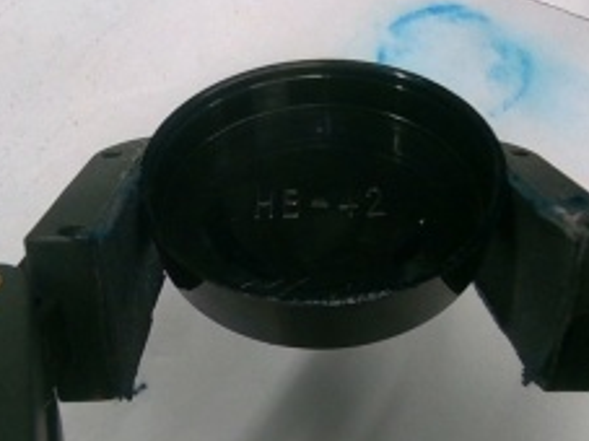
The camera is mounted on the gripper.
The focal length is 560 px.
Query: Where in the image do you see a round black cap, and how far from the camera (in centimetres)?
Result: [323, 185], 11 cm
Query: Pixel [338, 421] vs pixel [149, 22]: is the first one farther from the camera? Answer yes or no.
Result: No
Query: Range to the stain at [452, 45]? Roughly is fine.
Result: Roughly 17 cm
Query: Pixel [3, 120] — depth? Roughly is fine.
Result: Roughly 18 cm
